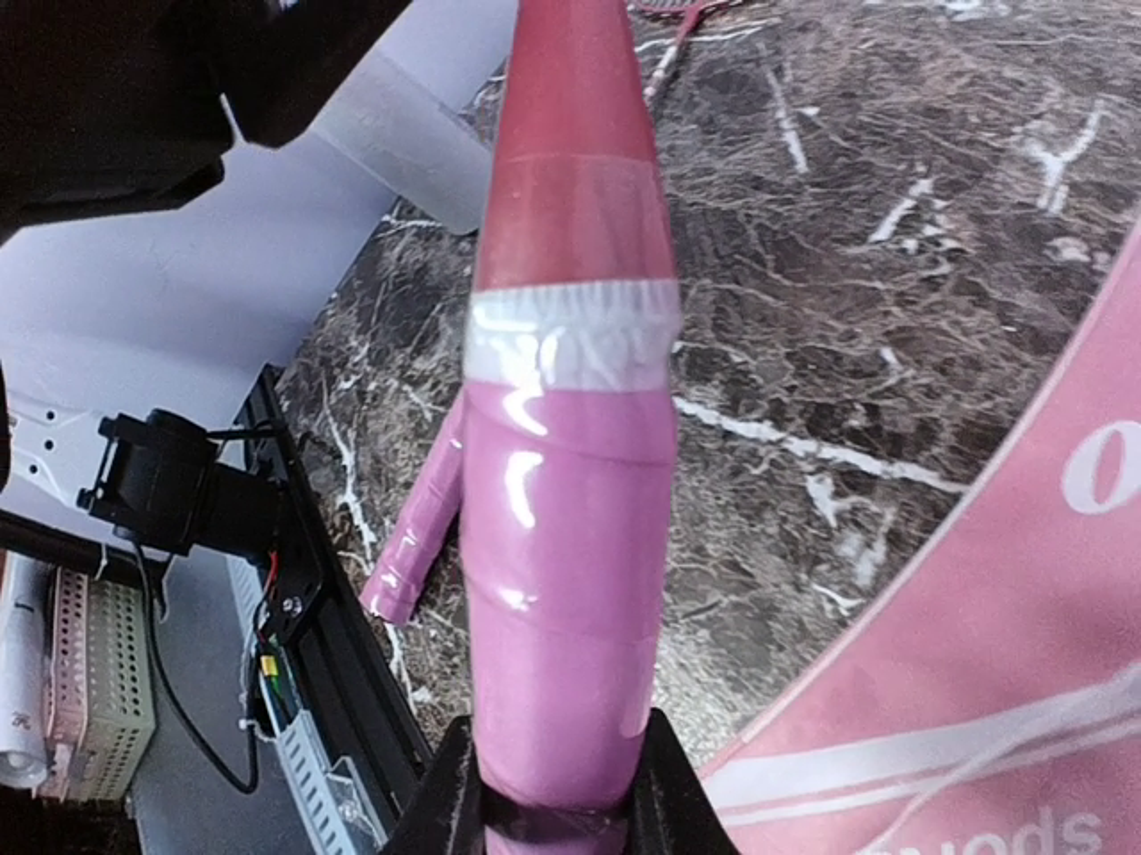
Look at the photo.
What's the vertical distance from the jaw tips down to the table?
~11.8 cm
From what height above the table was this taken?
~20.2 cm
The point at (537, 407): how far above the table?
~16.4 cm
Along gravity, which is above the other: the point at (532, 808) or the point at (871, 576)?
The point at (532, 808)
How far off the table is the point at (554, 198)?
~17.1 cm
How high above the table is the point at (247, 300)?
~5.5 cm
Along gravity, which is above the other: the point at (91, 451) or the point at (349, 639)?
The point at (91, 451)
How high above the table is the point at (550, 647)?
~15.2 cm
